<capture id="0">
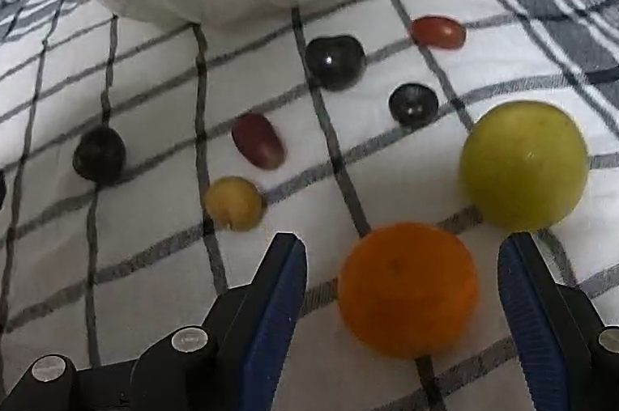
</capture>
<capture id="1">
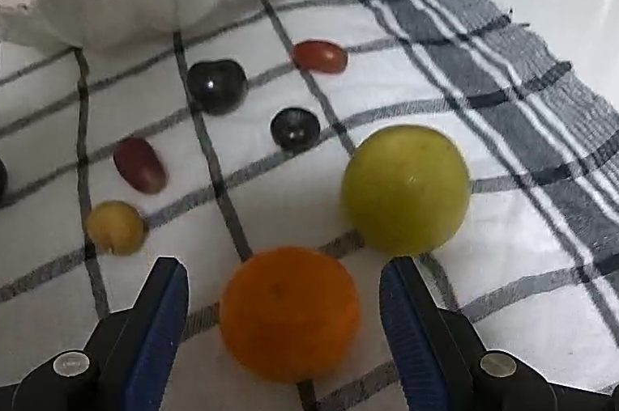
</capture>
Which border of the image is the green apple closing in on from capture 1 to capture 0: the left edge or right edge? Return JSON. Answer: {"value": "right edge"}
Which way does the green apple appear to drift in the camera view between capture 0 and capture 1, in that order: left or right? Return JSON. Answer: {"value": "left"}
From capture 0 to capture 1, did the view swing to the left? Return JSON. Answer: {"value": "no"}
